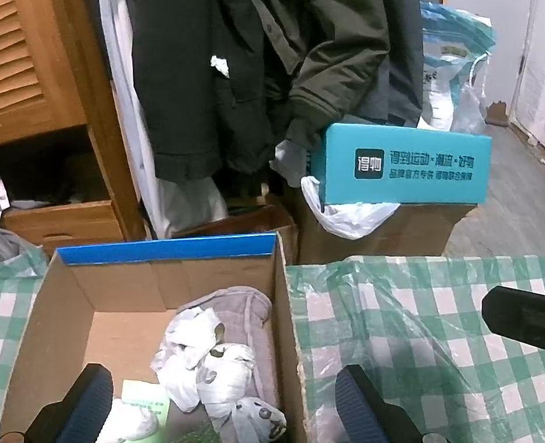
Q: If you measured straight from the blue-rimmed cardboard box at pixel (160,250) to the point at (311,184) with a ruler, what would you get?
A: In the real scene, the blue-rimmed cardboard box at pixel (160,250) and the point at (311,184) are separated by 346 mm, point to point.
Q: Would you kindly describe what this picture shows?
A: An open cardboard box holding grey and white cloth items sits on a checked cloth, with a teal box, dark hanging clothes and wooden furniture behind it, and dark gripper parts at the edges of the view.
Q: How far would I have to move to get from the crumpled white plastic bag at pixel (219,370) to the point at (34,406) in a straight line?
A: The distance from the crumpled white plastic bag at pixel (219,370) to the point at (34,406) is 173 mm.
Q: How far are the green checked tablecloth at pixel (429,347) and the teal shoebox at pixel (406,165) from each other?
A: The distance of the green checked tablecloth at pixel (429,347) from the teal shoebox at pixel (406,165) is about 332 mm.
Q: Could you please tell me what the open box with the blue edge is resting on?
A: The open box is on a green-and-white checked cloth.
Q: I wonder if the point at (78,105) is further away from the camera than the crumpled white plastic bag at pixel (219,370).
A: yes
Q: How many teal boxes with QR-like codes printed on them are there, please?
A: One teal box.
